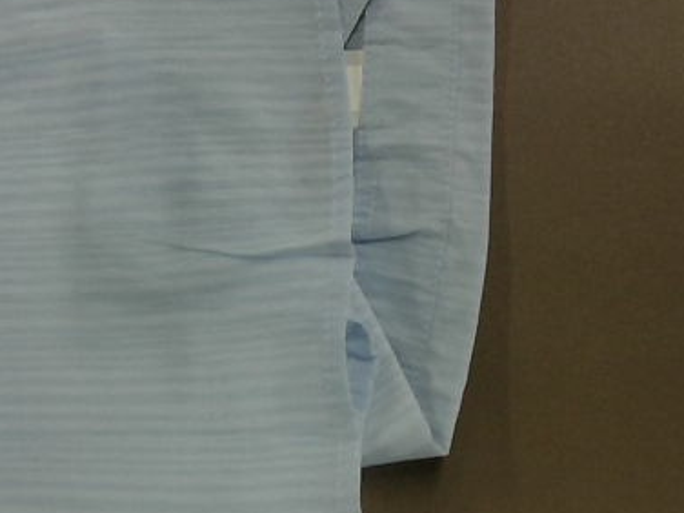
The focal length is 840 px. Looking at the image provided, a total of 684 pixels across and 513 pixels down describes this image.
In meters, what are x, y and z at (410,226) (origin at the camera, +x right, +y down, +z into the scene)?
(0.021, -0.009, 0.260)

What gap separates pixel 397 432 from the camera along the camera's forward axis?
24.9 centimetres

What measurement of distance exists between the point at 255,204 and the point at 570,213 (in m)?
0.098

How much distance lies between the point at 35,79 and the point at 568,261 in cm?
18.5

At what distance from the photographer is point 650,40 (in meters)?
0.253

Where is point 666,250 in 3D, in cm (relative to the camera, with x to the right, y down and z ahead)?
(9.5, -0.2, 25.0)

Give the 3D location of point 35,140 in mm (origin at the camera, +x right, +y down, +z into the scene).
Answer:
(-105, -40, 285)

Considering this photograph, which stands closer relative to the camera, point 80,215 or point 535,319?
point 535,319

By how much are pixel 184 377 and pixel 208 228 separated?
49 mm

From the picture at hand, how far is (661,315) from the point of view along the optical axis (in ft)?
0.818

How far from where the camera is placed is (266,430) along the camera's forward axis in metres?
0.263

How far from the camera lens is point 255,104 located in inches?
10.65

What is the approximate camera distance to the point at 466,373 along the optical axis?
252 millimetres

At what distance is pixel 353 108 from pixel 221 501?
0.131 meters

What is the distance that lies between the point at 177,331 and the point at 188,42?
0.311 ft

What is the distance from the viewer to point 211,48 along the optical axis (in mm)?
273

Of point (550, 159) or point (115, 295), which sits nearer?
point (550, 159)

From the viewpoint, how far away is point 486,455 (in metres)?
0.256

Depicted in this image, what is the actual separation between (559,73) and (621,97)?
2.0 centimetres

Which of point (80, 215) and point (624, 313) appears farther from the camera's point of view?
point (80, 215)

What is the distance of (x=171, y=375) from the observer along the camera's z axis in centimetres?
27.2
